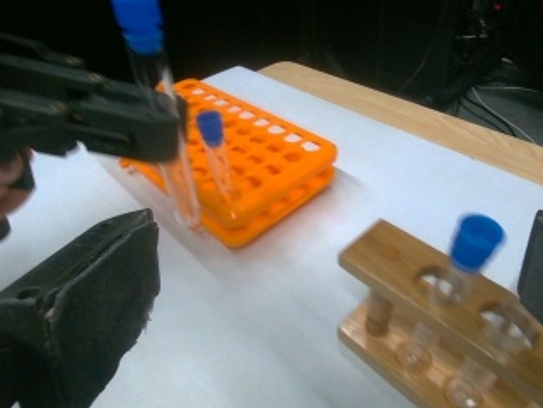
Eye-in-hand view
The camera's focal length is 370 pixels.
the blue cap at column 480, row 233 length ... 2 centimetres.
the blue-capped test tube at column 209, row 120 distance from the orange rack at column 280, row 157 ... 9 centimetres.
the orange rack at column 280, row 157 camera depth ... 31 centimetres.
